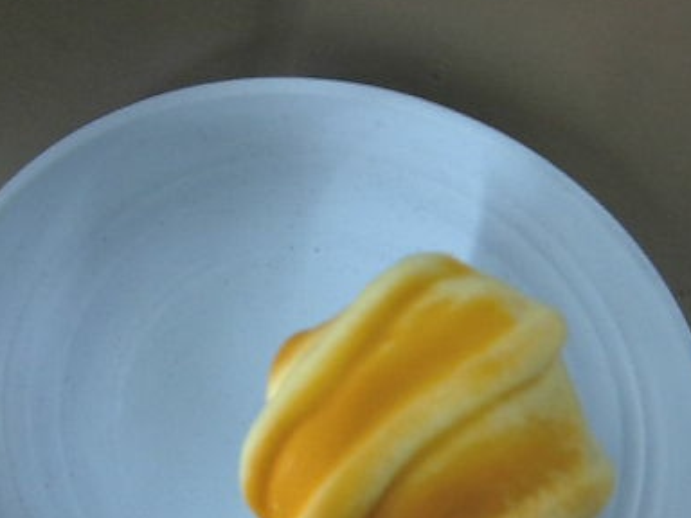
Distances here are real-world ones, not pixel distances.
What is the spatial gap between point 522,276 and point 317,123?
6.1cm

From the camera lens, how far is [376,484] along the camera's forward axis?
0.417ft

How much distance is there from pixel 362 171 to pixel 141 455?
0.333ft

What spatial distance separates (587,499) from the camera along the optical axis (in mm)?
129

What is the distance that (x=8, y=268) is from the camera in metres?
0.21

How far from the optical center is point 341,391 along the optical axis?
0.442ft

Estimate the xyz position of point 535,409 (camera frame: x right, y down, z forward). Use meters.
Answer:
(0.031, 0.024, 0.133)

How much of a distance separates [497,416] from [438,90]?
0.09 metres

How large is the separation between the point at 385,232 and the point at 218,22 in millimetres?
63

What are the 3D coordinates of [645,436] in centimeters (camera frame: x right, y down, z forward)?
(7.3, 4.3, 19.8)

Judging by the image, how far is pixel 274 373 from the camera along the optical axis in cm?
14.9

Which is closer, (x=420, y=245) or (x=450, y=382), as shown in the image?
(x=450, y=382)

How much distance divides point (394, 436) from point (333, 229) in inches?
3.41

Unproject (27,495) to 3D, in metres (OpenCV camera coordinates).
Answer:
(-0.086, 0.065, 0.230)

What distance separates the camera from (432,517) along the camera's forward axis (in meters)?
0.13

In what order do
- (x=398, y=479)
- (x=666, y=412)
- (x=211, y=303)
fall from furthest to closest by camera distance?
(x=211, y=303), (x=666, y=412), (x=398, y=479)

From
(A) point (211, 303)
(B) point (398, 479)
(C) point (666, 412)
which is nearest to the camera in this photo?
(B) point (398, 479)

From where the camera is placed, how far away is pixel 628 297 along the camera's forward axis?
0.19 m

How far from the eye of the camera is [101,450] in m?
0.23

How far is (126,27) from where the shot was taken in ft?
0.68

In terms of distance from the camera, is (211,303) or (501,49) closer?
(501,49)

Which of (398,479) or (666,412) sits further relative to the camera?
(666,412)

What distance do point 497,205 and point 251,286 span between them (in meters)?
0.07
